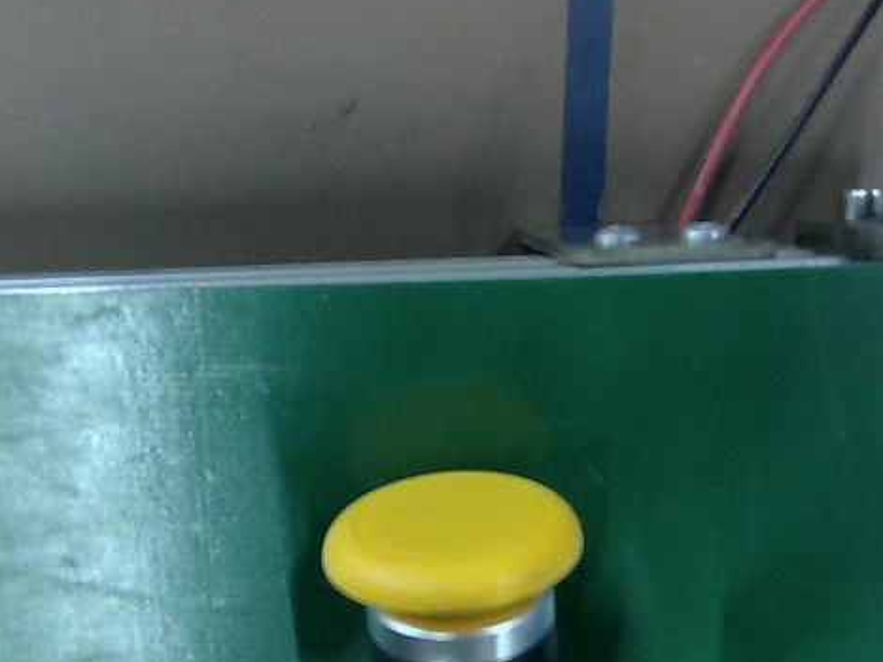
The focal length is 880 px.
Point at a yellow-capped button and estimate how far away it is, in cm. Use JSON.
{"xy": [450, 551], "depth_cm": 13.3}
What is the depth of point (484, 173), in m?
0.208
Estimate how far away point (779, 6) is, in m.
0.198
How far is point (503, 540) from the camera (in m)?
0.134
